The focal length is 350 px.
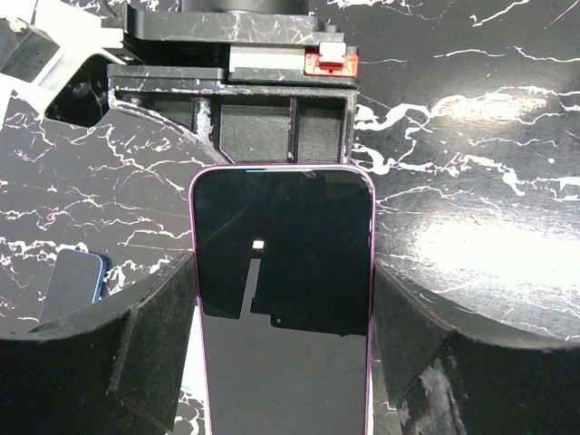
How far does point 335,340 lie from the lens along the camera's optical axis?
14.2 centimetres

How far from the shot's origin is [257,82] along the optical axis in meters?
0.14

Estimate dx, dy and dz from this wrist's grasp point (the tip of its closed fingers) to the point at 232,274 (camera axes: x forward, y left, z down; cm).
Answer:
(-0.9, 2.1, 0.2)

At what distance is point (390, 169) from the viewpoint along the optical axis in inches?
11.88

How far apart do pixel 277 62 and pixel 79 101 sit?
0.359ft

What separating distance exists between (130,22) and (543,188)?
0.938ft

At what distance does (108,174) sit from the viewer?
40.8 cm

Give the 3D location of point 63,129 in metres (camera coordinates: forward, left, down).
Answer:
(0.446, 0.290, -0.117)

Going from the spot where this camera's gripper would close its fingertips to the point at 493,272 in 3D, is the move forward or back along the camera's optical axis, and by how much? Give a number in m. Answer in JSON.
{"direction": "forward", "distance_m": 0.116}

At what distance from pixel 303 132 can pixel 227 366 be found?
0.10 metres

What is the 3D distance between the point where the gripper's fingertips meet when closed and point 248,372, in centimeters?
4.8

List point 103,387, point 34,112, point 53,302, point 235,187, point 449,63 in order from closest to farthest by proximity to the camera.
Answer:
1. point 103,387
2. point 235,187
3. point 449,63
4. point 53,302
5. point 34,112

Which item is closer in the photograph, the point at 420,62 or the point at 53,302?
the point at 420,62

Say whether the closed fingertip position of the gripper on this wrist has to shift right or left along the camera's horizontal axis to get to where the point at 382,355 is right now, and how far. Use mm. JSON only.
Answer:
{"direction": "right", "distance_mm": 36}

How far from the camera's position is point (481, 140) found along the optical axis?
28.1 cm

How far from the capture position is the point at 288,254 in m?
0.14

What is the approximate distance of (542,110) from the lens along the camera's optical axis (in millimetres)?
270

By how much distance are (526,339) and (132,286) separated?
0.327 ft

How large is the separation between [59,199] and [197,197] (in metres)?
0.39

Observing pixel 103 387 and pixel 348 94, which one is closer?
pixel 103 387

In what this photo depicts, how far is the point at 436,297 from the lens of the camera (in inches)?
3.94

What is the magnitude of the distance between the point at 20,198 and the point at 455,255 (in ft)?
1.69

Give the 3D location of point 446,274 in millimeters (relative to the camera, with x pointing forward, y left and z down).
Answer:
(275, -121, 42)

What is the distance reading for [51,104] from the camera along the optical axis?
0.533 ft

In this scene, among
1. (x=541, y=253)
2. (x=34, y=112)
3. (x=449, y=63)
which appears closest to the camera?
(x=541, y=253)

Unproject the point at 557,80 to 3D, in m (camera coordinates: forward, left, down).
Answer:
(0.270, -0.206, -0.109)

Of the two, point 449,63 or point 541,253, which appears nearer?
point 541,253
